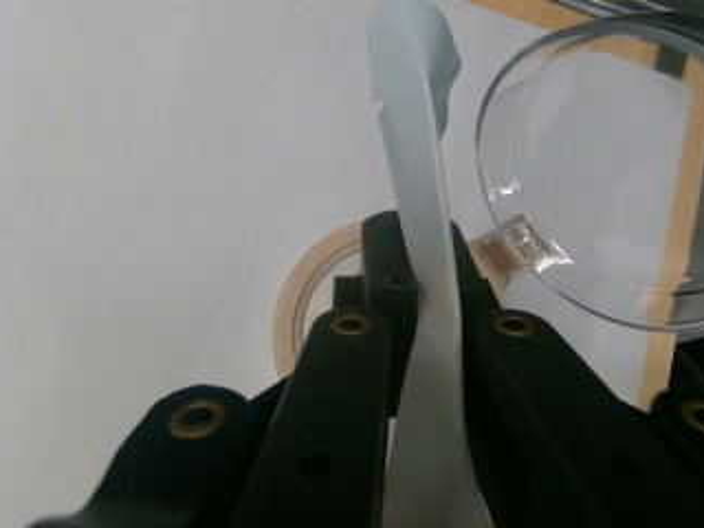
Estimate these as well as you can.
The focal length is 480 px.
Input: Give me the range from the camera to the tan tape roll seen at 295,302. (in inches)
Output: The tan tape roll seen at 295,302 has a depth from the camera of 6.2 in.
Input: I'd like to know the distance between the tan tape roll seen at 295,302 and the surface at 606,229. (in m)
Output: The tan tape roll seen at 295,302 and the surface at 606,229 sit about 0.206 m from each other.
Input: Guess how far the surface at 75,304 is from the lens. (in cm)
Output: The surface at 75,304 is at a depth of 24.4 cm.
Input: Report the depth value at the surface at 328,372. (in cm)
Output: From where the picture was taken, the surface at 328,372 is about 6.8 cm away.
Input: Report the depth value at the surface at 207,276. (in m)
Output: Measured from the camera, the surface at 207,276 is 0.251 m away.
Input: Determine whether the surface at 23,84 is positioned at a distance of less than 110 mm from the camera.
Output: no
